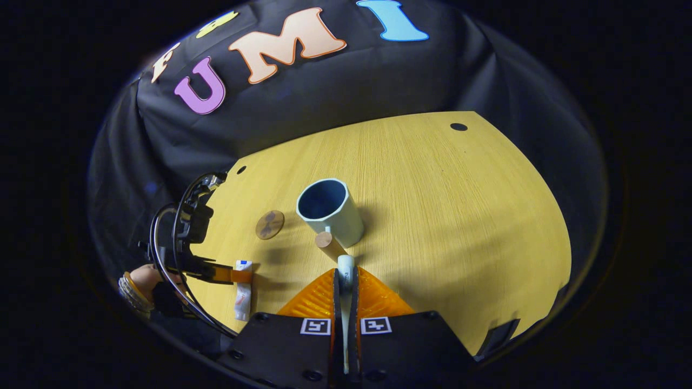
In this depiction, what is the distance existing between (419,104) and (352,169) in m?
0.406

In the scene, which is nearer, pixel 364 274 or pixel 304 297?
pixel 304 297

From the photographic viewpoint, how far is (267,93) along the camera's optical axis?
1.565 ft

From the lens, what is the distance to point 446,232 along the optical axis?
21.2 centimetres

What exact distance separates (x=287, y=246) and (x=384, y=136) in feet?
1.272

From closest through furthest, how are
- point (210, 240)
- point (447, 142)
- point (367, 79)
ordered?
point (447, 142)
point (210, 240)
point (367, 79)

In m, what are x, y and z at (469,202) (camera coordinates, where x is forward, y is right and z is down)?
(0.225, 0.195, 0.006)

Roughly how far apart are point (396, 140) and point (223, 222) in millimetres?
561

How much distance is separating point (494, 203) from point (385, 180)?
0.680 ft

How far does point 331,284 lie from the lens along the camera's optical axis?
0.116 metres

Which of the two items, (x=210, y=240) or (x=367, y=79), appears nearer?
(x=210, y=240)

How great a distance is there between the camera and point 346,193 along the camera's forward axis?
0.207m

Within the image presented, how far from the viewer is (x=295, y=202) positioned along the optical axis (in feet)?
1.240

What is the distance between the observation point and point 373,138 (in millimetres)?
448

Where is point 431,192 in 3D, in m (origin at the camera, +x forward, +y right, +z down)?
(0.267, 0.143, -0.014)

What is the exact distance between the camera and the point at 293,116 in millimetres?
567

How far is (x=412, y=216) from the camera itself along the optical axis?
0.820 feet
